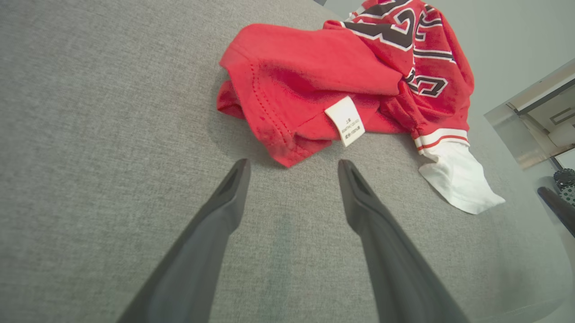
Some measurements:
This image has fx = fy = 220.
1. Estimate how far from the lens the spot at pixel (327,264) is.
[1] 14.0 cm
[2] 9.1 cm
1
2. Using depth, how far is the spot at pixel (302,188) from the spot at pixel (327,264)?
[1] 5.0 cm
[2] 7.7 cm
1
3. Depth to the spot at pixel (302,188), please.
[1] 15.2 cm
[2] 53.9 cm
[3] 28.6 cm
1
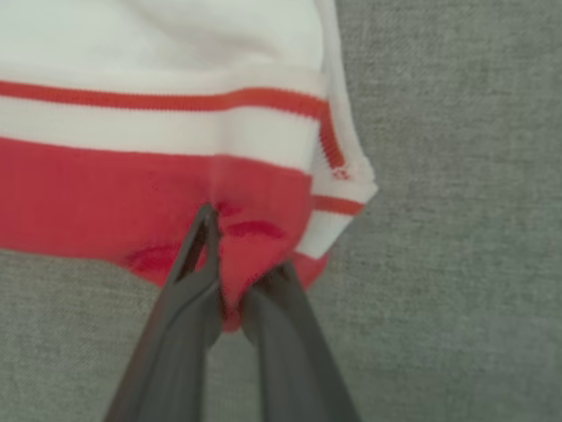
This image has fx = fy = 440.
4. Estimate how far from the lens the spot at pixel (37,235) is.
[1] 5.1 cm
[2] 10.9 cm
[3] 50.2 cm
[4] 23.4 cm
2
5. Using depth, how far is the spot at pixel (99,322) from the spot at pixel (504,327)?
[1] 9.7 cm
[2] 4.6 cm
1
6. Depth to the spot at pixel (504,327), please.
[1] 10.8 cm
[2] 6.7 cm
1
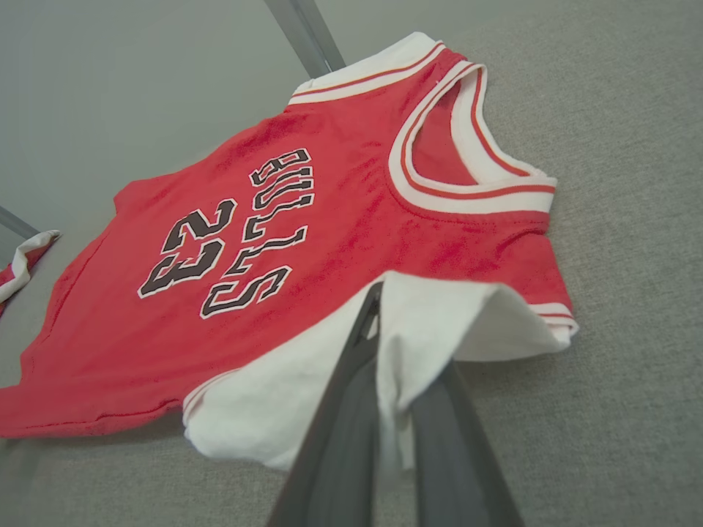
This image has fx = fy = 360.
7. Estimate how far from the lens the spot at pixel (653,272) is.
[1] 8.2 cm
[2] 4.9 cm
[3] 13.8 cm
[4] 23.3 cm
3
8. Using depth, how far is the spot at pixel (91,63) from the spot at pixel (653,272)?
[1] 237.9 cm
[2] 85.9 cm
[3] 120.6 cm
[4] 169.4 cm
2
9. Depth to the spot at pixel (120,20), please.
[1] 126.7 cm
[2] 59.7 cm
2
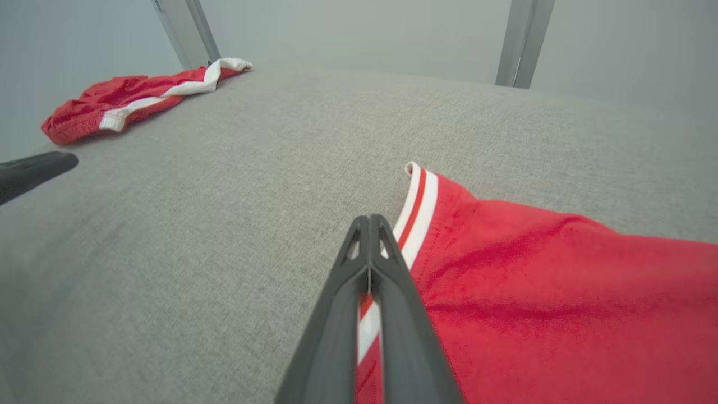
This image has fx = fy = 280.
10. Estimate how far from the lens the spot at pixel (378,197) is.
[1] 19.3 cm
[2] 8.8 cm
1
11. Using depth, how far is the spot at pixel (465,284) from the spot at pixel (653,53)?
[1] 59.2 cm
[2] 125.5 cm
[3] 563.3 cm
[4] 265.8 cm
1
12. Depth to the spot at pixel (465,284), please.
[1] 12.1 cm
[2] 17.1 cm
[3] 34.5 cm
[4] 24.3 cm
1
